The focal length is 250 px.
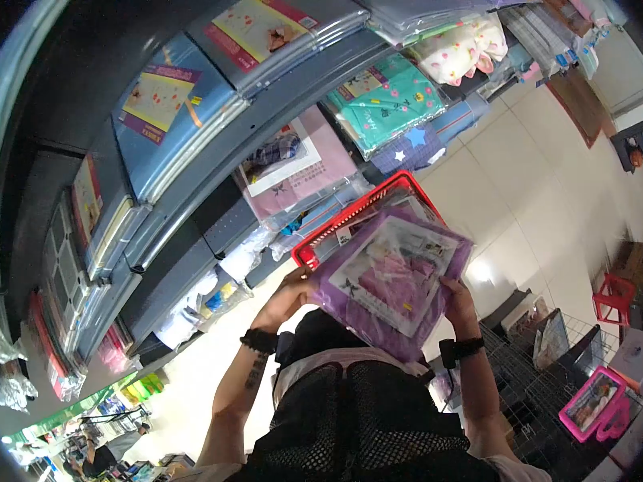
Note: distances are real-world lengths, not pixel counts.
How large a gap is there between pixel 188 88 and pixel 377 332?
550 millimetres

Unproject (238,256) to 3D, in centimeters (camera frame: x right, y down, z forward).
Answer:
(-34.8, 6.6, 99.5)

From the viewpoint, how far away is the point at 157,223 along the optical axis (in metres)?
0.370

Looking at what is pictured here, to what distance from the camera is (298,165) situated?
2.026ft

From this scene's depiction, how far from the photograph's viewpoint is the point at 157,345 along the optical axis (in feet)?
3.894

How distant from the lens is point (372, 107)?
0.561m

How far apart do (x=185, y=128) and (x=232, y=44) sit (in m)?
0.162

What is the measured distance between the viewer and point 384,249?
0.575 m

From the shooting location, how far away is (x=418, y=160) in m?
0.848

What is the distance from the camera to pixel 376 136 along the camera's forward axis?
0.574 metres

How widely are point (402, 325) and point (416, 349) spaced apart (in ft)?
0.198

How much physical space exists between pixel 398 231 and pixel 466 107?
3.006 ft

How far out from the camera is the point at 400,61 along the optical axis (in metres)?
0.557

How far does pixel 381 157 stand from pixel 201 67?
714 millimetres

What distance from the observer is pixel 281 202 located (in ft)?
2.063

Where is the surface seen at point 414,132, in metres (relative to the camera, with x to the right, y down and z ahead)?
(0.339, -0.398, 0.793)

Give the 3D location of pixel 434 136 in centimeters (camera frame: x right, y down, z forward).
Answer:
(43.7, -40.8, 83.1)
